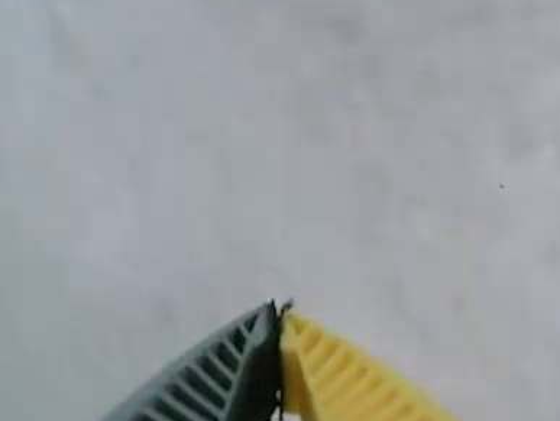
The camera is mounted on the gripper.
How far away does the spot at pixel (336,282) sit from the point where this was shot? Answer in meters. Number only.

0.140

I'd like the distance from the camera to the spot at pixel (298,168). Answer in meters. Number only.

0.145

need distance the spot at pixel (336,282) to the spot at pixel (187,125)
Answer in meters. Number only.

0.049

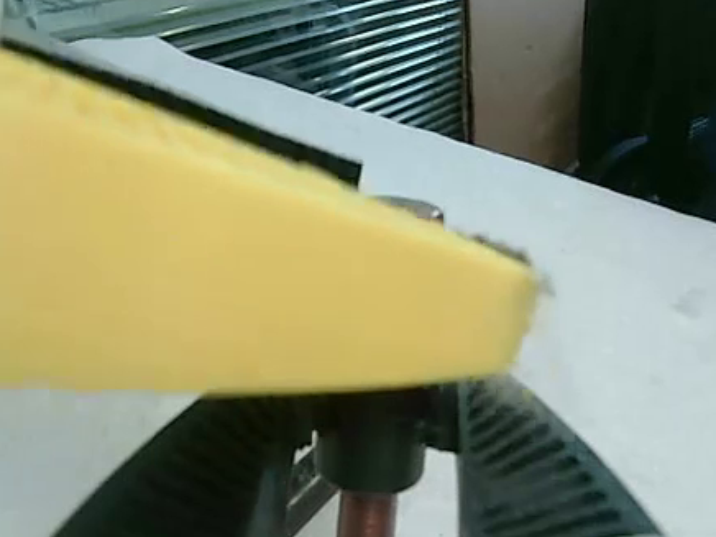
How far away does the spot at pixel (467,391) sit from the point where this was shot? Answer in meters. Number only.

0.116

I'd like the distance from the camera to the spot at pixel (475,188). Answer in meters. Number only.

0.509

need distance the spot at pixel (467,391) to the spot at pixel (235,513)
Answer in meters. Number only.

0.041

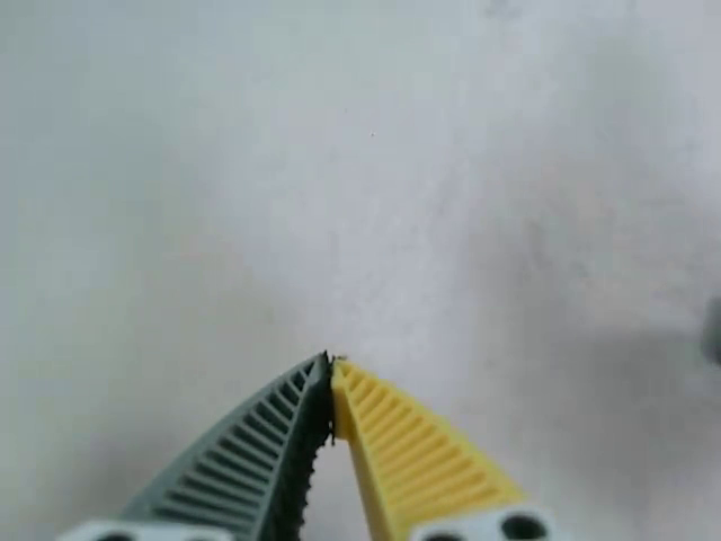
How far away does the spot at pixel (157,171) sit from the point where this was shot? Answer in meters. Number only.

0.232

I'd like the distance from the camera to the spot at pixel (37,395). Answer in meters. Number only.

0.199

need distance the spot at pixel (79,333) to the spot at pixel (37,395)
Answer in meters. Number only.

0.027

